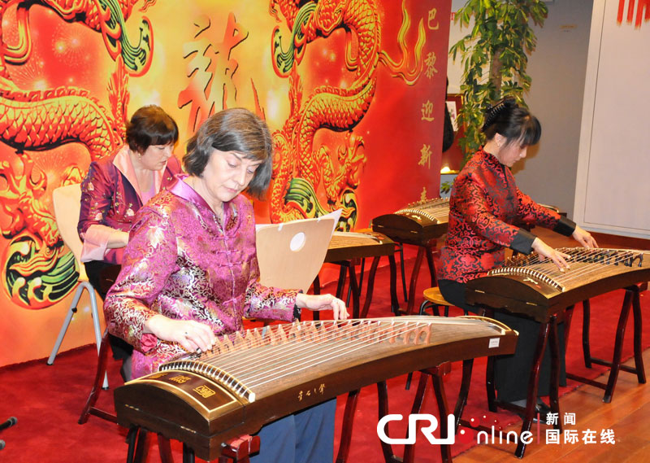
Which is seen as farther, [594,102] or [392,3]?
[594,102]

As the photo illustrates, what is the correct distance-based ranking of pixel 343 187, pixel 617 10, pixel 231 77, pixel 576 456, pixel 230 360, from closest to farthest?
pixel 230 360, pixel 576 456, pixel 231 77, pixel 343 187, pixel 617 10

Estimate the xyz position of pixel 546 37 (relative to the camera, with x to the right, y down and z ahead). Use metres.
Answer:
(2.62, -2.28, 8.28)

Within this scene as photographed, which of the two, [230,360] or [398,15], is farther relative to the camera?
[398,15]

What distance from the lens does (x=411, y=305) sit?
4.08 meters

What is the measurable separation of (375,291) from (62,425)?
262 cm

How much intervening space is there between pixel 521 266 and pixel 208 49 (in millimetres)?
2102

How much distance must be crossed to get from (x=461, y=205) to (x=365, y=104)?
2.40 meters

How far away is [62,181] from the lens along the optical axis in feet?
11.1

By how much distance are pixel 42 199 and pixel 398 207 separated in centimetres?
310

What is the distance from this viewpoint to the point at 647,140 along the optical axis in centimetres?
664

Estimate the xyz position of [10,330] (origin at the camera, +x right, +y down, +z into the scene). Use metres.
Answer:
(-1.48, 0.47, 3.30)

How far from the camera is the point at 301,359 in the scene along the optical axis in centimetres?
161

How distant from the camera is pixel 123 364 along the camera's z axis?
295 centimetres

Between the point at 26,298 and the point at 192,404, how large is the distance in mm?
2332

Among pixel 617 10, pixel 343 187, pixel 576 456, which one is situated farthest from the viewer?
pixel 617 10

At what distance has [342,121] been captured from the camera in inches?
196

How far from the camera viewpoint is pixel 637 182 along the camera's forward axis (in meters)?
6.77

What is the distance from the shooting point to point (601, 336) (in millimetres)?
4152

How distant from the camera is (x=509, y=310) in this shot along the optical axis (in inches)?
104

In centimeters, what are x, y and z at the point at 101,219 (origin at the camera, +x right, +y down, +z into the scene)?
(-94, -5, 295)

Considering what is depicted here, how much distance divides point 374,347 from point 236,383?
441 millimetres

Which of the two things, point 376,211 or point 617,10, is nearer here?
point 376,211
